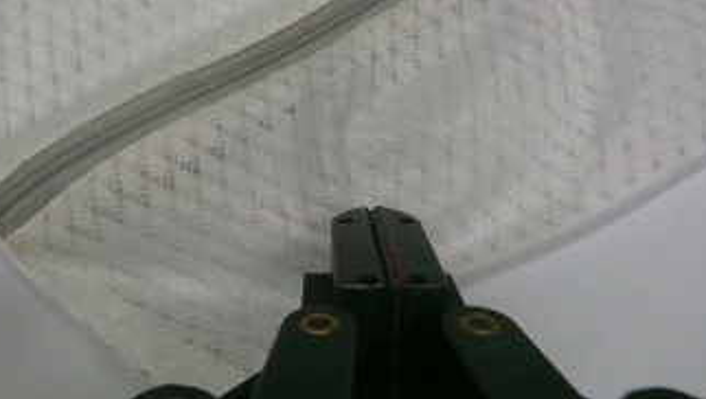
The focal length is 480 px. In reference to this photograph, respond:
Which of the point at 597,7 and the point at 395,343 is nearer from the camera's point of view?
the point at 395,343

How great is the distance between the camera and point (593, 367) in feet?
0.366

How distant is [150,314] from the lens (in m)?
0.112

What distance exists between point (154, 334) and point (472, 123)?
0.096m

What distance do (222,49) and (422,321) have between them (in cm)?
9.6

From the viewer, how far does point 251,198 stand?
0.117m

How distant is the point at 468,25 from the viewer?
0.444ft

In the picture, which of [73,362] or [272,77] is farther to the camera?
[272,77]

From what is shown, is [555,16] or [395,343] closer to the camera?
[395,343]

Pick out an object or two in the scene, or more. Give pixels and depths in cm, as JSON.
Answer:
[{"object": "zipper", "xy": [189, 88], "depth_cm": 12.6}]

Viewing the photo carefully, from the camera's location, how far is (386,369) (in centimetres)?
7.8

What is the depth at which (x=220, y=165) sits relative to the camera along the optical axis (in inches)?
4.65

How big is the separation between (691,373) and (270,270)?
0.331 ft

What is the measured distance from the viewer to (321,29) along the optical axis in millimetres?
134

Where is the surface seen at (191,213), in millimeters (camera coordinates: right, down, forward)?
(-40, 4, 115)

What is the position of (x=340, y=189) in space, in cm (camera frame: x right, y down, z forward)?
(-0.3, -0.2, 12.2)

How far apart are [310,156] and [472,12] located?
62 mm

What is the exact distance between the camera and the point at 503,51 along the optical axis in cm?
13.4
